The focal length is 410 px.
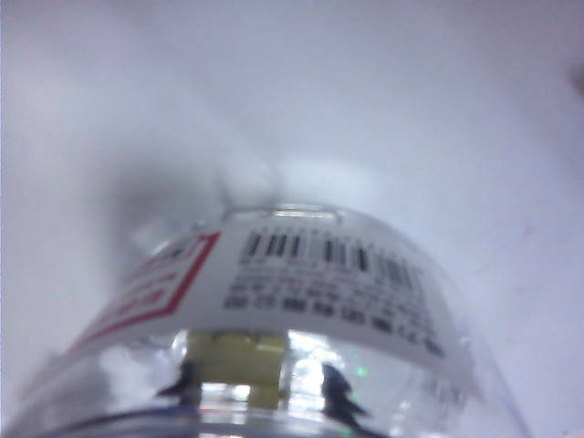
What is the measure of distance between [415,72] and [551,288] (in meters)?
0.06

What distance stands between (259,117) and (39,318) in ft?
0.28

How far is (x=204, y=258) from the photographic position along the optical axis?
9.9cm

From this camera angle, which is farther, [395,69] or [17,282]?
[17,282]

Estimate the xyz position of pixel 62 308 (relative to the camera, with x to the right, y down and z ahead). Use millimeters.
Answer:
(-64, 24, 113)

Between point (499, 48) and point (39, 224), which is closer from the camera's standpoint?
point (499, 48)

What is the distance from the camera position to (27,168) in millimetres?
96

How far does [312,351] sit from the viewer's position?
10.6 cm

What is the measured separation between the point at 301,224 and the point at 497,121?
0.05 m

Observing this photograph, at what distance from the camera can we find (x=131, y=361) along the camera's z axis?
0.11m

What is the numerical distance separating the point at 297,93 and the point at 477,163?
40 mm

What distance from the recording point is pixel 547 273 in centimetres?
9.6

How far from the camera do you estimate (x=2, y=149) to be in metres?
0.10

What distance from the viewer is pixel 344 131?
0.09 m

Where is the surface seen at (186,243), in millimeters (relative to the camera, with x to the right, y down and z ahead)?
(-28, 6, 102)

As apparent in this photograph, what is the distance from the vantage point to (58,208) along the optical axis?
10.0 centimetres

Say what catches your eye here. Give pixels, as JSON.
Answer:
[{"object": "clear wall", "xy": [240, 359]}]
